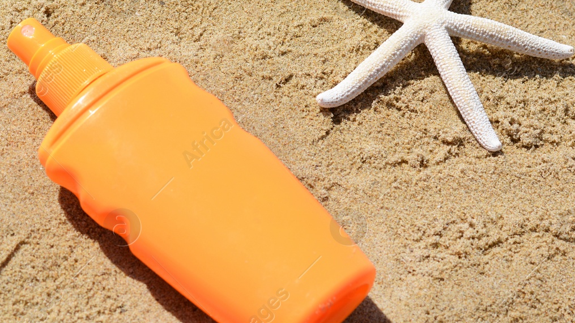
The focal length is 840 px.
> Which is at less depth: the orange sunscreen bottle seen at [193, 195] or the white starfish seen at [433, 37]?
orange sunscreen bottle
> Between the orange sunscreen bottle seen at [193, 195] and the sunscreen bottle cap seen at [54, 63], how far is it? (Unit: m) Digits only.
0.081
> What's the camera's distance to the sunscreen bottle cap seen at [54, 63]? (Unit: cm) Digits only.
33.9
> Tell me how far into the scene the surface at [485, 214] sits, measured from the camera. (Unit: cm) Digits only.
37.4
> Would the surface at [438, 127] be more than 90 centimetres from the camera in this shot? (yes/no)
No.
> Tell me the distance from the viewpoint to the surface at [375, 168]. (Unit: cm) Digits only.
38.5
